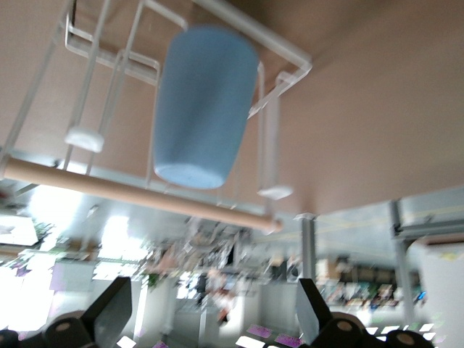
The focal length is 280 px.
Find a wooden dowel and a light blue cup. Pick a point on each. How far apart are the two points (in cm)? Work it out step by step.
Wooden dowel: pixel (130, 192), depth ≈ 21.7 cm
Light blue cup: pixel (203, 109), depth ≈ 19.9 cm
Offset across the image ≈ 8.3 cm
Depth offset = 21.7 - 19.9 = 1.8 cm
Straight-line distance = √(offset across the image² + depth offset²) = √(8.3² + 1.8²) = 8.5 cm
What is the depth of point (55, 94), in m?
0.38
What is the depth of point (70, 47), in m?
0.29
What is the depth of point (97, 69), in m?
0.32
